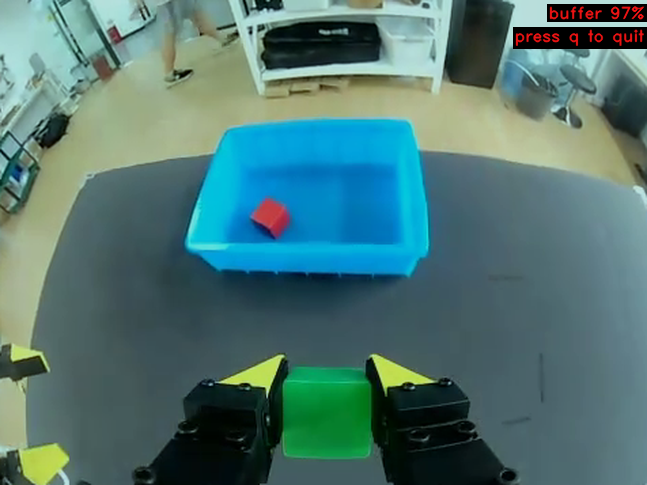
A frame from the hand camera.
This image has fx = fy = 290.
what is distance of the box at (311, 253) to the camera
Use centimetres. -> 24.5
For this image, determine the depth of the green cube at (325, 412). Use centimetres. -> 9.2
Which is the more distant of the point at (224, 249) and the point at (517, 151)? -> point at (517, 151)
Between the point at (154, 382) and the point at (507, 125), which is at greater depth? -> point at (507, 125)
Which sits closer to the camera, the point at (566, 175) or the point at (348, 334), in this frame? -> point at (348, 334)
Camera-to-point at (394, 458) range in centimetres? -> 6.2
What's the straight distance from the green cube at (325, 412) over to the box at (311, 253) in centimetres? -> 16.3
